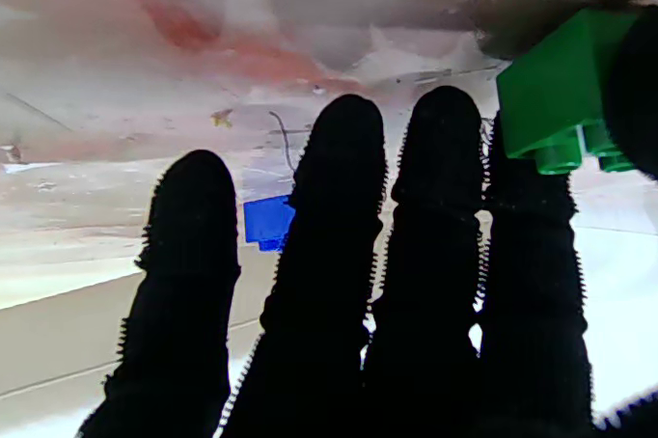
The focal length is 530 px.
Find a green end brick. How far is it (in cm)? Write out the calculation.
Location: (550, 83)
Edge pixels: (564, 173), (567, 21)
Size in pixels = sqrt((567 - 564)^2 + (173 - 21)^2) = 152 px
Physical size: about 3.0 cm
Distance = focal length * physical size / size in pixels = 530 * 3.0 / 152 = 10.5 cm
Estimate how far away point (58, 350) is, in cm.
37.1
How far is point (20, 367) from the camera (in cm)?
36.1
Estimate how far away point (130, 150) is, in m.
0.146
